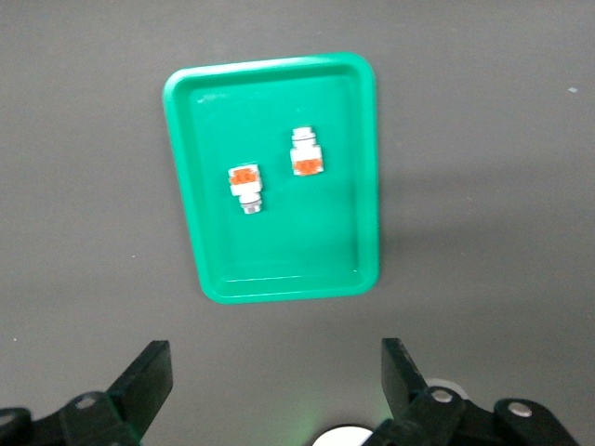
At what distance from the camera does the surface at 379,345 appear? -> Around 60 cm.
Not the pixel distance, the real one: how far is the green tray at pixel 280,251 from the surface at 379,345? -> Around 24 cm.
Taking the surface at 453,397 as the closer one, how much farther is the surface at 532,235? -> Around 43 cm.
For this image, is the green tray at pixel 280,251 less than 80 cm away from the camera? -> Yes.
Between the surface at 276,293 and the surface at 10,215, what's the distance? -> Around 41 cm.
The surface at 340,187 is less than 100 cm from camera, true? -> Yes.
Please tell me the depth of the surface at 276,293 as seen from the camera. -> Around 55 cm.
